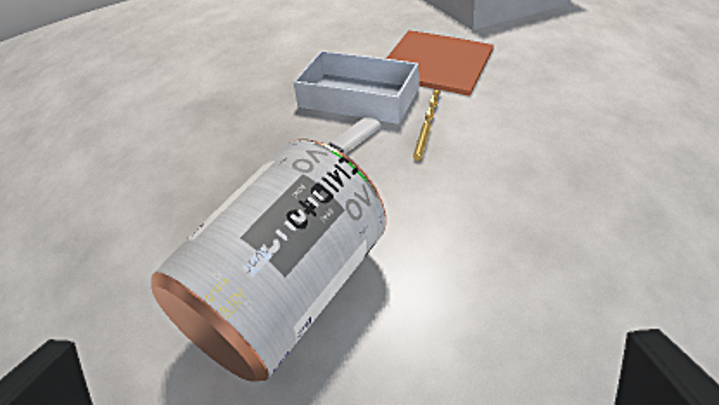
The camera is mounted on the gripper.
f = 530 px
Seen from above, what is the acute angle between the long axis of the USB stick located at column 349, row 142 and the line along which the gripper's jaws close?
Roughly 48 deg.

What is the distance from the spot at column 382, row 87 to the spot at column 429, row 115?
Roughly 5.7 cm.

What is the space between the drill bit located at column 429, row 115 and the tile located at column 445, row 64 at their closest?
Roughly 0.7 cm.

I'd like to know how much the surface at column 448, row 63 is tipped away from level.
Roughly 0 deg.

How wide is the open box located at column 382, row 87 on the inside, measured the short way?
Roughly 4.7 cm.

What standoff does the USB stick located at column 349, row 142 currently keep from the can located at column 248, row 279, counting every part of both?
Roughly 5.1 cm.

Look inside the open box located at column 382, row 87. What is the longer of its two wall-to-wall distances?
Roughly 8.2 cm.

